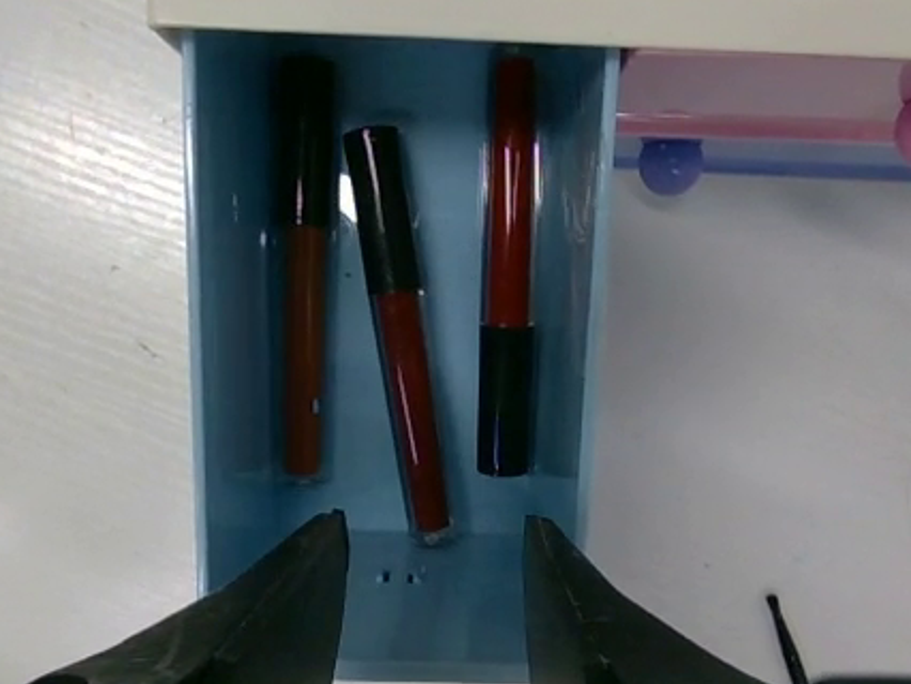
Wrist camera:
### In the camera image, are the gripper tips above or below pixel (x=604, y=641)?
The gripper tips appear above pixel (x=604, y=641) in the camera image.

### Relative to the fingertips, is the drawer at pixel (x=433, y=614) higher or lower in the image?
The drawer at pixel (x=433, y=614) is lower in the image.

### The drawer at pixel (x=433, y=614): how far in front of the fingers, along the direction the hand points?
Something like 5 millimetres.

